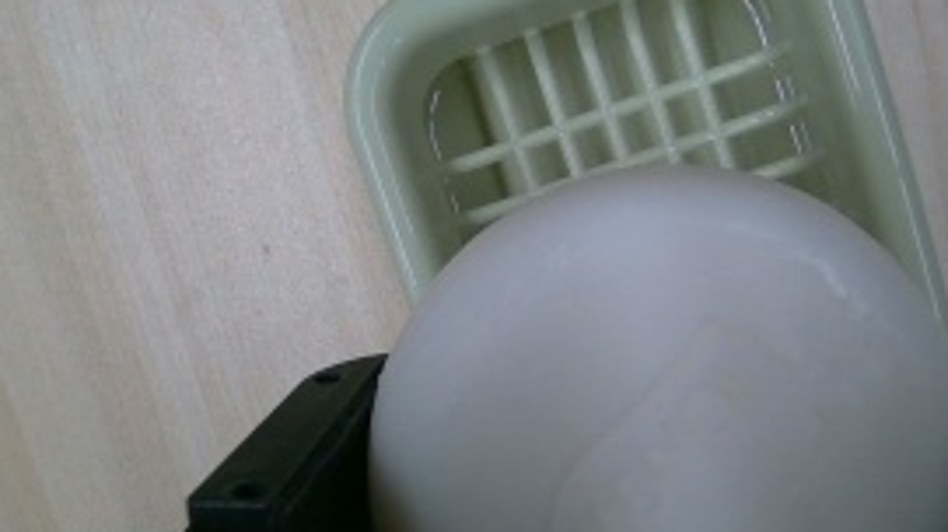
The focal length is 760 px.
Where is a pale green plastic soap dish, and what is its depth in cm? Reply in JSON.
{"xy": [620, 47], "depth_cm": 13.6}
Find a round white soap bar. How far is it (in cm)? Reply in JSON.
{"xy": [676, 442], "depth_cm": 6.6}
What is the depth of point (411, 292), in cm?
12.8
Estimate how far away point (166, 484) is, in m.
0.167
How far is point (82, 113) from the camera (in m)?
0.156
